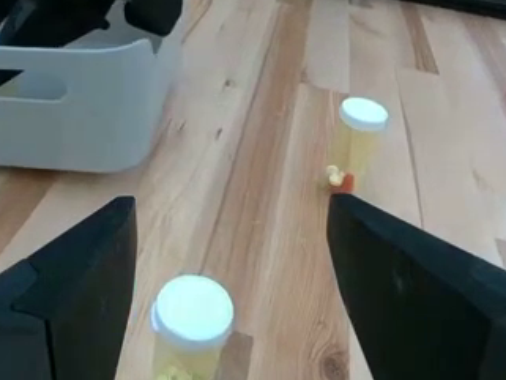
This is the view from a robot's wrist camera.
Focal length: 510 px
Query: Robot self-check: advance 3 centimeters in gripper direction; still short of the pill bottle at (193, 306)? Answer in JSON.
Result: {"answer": true}
